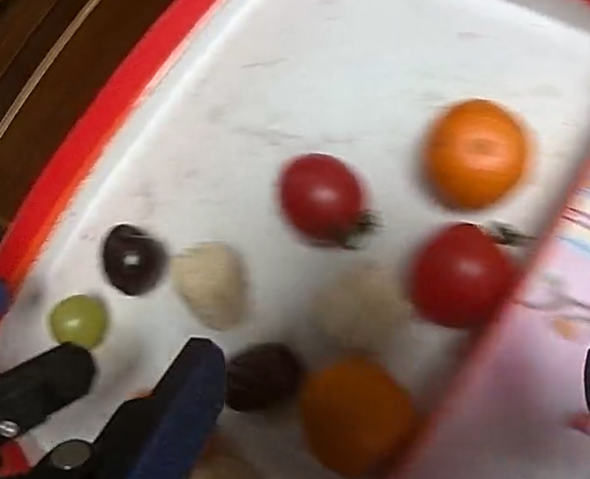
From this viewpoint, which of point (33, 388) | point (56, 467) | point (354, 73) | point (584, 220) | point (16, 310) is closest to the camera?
point (56, 467)

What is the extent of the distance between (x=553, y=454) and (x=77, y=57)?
89.3 centimetres

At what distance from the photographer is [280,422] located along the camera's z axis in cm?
18.4

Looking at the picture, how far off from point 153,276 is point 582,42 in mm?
197

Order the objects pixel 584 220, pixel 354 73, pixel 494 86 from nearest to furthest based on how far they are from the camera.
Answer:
pixel 584 220
pixel 494 86
pixel 354 73

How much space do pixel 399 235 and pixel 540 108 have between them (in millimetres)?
72

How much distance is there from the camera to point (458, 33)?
20.7cm

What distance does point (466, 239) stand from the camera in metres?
0.151

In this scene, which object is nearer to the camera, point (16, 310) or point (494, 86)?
point (494, 86)

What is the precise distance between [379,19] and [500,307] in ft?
0.476

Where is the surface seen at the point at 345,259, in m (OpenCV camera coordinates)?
(0.018, 0.007, 0.194)

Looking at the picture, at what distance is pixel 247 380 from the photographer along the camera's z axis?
0.178 meters

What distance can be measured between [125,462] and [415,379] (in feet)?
0.368

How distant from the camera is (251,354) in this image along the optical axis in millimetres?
180

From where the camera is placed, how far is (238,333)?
0.203m

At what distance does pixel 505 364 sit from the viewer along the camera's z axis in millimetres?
161

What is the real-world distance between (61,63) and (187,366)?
85.4 centimetres

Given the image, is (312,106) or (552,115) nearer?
(552,115)

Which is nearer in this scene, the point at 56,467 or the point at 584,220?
the point at 56,467

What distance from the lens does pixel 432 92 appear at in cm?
20.3

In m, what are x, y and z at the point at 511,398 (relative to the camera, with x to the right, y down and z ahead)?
(0.066, 0.051, 0.156)

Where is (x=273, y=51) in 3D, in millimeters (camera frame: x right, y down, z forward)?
(-12, -88, 246)

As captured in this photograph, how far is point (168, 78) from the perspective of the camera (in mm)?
262
